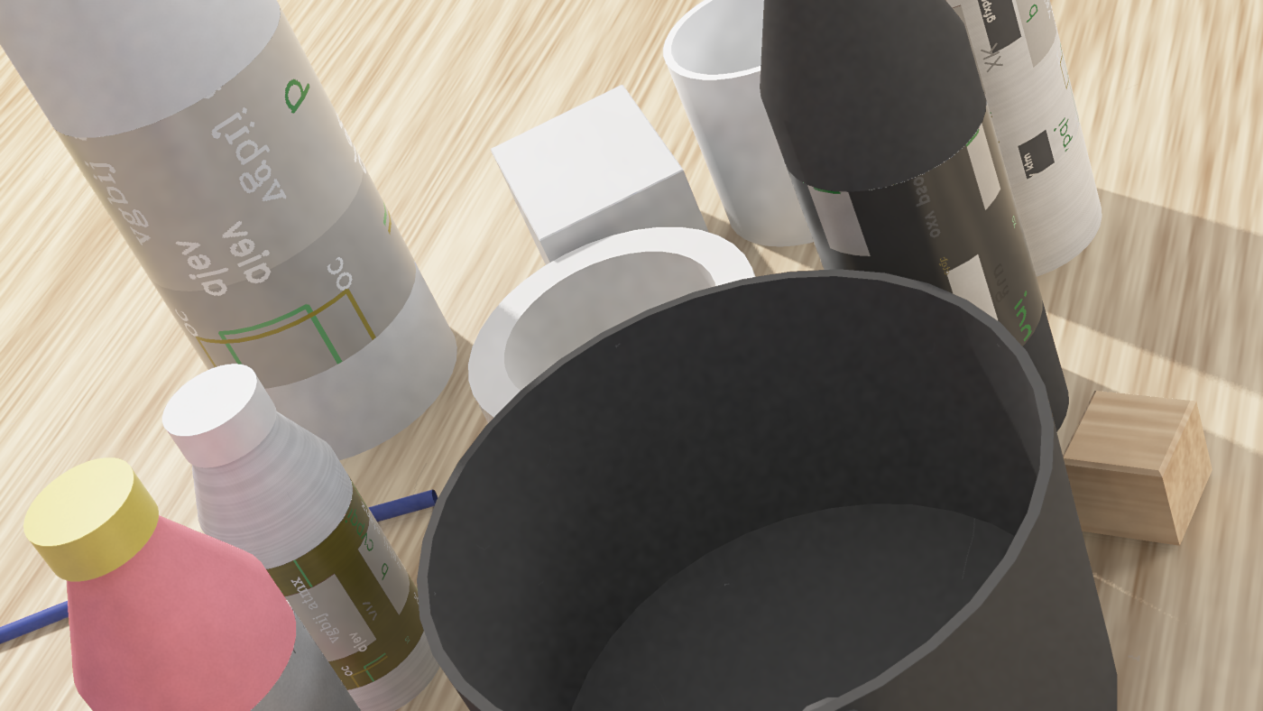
which one is more distant point column 1063, row 602 or the block at pixel column 1138, row 466
Answer in JSON. Answer: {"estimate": "block at pixel column 1138, row 466"}
How far is point column 1146, row 265 from me, looking through this camera? (in meters) Answer in JSON. Answer: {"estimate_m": 0.651}
Estimate the true distance between point column 743, row 160 and the block at pixel column 1138, row 466. (in meters) Answer in JSON. Answer: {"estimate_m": 0.219}
